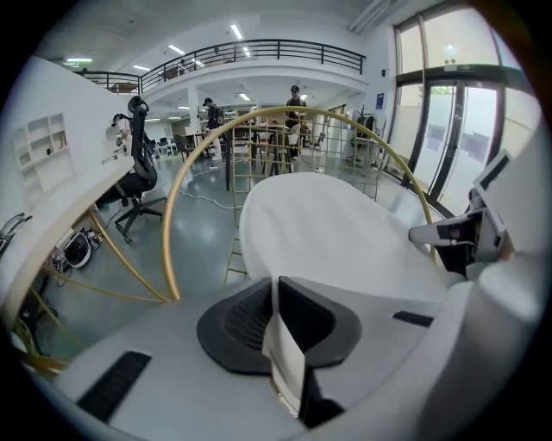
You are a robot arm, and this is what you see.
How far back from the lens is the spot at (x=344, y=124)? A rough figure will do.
344 centimetres
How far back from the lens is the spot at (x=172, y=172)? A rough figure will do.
227 centimetres
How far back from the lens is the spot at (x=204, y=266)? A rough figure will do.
70 centimetres
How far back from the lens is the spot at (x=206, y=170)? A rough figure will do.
220 centimetres
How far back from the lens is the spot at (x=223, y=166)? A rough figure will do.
240 centimetres
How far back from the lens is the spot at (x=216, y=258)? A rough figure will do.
75 centimetres
